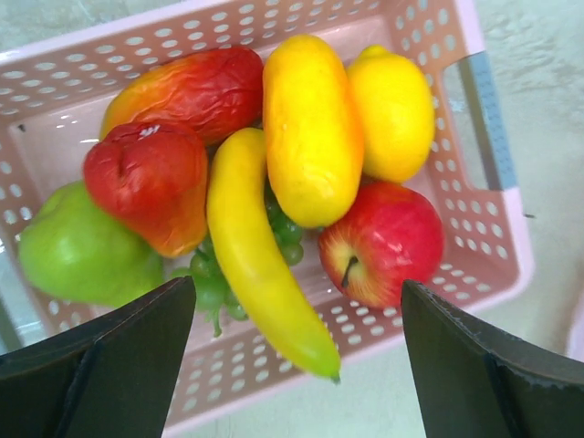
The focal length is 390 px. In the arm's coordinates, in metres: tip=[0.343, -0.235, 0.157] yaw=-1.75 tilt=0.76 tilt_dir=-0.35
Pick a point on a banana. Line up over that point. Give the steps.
Banana: pixel (257, 264)
Spot straight below the gripper: (282, 256)
Error right in the image ~ -0.014 m
Error up in the image ~ -0.002 m
Image right, in the arm's axes = (cos(yaw), sin(yaw)) = (cos(-1.75), sin(-1.75)) = (-0.178, -0.984)
Image up, in the arm's axes = (-sin(yaw), cos(yaw)) = (0.984, -0.178)
Move = error right * image right + error up * image up = -0.014 * (-0.178, -0.984) + (-0.002) * (0.984, -0.178) = (0.001, 0.014) m
Target = tip + move = (0.343, -0.235) + (0.001, 0.014) = (0.344, -0.221) m
Distance to move = sqrt(0.001**2 + 0.014**2) = 0.014 m
Lined up before the move (within 0.02 m)? 0.014 < 0.02, so yes
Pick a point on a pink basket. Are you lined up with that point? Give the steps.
Pink basket: pixel (507, 260)
Spot straight below the gripper: (282, 256)
Error right in the image ~ 0.142 m
Error up in the image ~ -0.008 m
Image right, in the arm's axes = (cos(yaw), sin(yaw)) = (cos(-1.75), sin(-1.75)) = (-0.178, -0.984)
Image up, in the arm's axes = (-sin(yaw), cos(yaw)) = (0.984, -0.178)
Move = error right * image right + error up * image up = 0.142 * (-0.178, -0.984) + (-0.008) * (0.984, -0.178) = (-0.033, -0.138) m
Target = tip + move = (0.343, -0.235) + (-0.033, -0.138) = (0.310, -0.373) m
Distance to move = sqrt((-0.033)**2 + (-0.138)**2) = 0.142 m
Lined up (within 0.02 m)? 0.142 >= 0.02, so no
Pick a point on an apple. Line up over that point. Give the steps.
Apple: pixel (380, 242)
Spot straight below the gripper: (282, 256)
Error right in the image ~ 0.057 m
Error up in the image ~ 0.006 m
Image right, in the arm's axes = (cos(yaw), sin(yaw)) = (cos(-1.75), sin(-1.75)) = (-0.178, -0.984)
Image up, in the arm's axes = (-sin(yaw), cos(yaw)) = (0.984, -0.178)
Move = error right * image right + error up * image up = 0.057 * (-0.178, -0.984) + 0.006 * (0.984, -0.178) = (-0.004, -0.057) m
Target = tip + move = (0.343, -0.235) + (-0.004, -0.057) = (0.339, -0.292) m
Distance to move = sqrt((-0.004)**2 + (-0.057)**2) = 0.057 m
Lined up before the move (within 0.02 m)? 0.057 >= 0.02, so no
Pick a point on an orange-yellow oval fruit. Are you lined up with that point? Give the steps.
Orange-yellow oval fruit: pixel (311, 128)
Spot straight below the gripper: (282, 256)
Error right in the image ~ 0.014 m
Error up in the image ~ 0.067 m
Image right, in the arm's axes = (cos(yaw), sin(yaw)) = (cos(-1.75), sin(-1.75)) = (-0.178, -0.984)
Image up, in the arm's axes = (-sin(yaw), cos(yaw)) = (0.984, -0.178)
Move = error right * image right + error up * image up = 0.014 * (-0.178, -0.984) + 0.067 * (0.984, -0.178) = (0.063, -0.026) m
Target = tip + move = (0.343, -0.235) + (0.063, -0.026) = (0.406, -0.261) m
Distance to move = sqrt(0.063**2 + (-0.026)**2) = 0.068 m
Lined up (within 0.02 m)? 0.068 >= 0.02, so no
